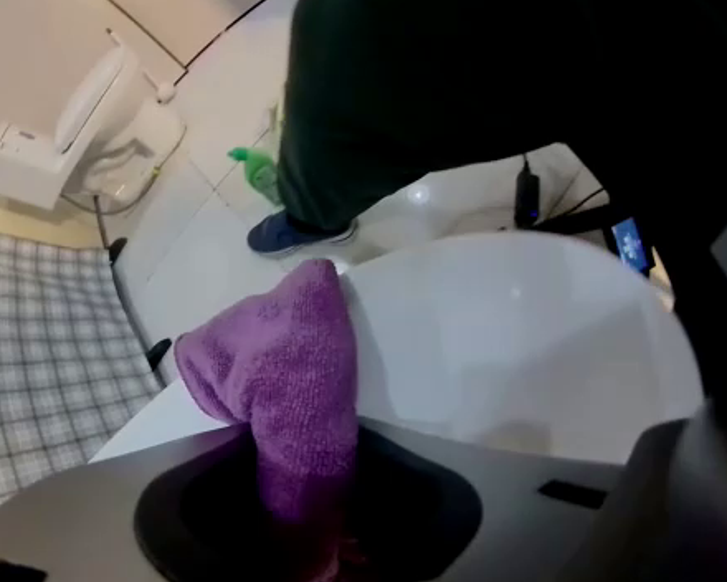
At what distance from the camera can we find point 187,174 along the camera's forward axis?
759 mm

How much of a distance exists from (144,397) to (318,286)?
0.799 metres

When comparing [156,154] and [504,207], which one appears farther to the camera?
[156,154]

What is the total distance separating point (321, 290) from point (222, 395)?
0.224 ft

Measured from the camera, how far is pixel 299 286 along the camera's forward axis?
105 mm

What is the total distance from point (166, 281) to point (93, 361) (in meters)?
0.363

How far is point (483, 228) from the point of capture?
0.587 meters

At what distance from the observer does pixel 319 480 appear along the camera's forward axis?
7.2 cm

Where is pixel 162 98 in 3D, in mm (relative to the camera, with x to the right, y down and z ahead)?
(-976, -1036, 833)

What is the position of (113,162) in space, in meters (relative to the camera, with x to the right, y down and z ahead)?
(-1.036, -0.578, 0.663)

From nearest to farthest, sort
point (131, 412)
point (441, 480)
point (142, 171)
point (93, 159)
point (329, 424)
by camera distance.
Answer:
1. point (441, 480)
2. point (329, 424)
3. point (131, 412)
4. point (93, 159)
5. point (142, 171)

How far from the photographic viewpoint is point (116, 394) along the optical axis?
441 millimetres

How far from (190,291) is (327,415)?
2.626 feet

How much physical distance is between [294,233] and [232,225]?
26.7cm

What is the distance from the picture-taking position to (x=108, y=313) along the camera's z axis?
57.2 cm

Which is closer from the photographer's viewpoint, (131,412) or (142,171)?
(131,412)

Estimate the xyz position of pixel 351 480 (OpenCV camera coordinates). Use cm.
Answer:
(-0.2, 6.9, 7.9)

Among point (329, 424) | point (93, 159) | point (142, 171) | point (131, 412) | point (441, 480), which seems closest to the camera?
point (441, 480)

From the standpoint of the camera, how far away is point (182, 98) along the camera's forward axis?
86.3cm

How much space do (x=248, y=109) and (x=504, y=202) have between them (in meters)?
0.913

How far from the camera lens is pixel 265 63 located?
0.789m

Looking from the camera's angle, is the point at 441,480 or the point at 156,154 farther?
the point at 156,154

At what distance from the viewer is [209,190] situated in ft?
2.378
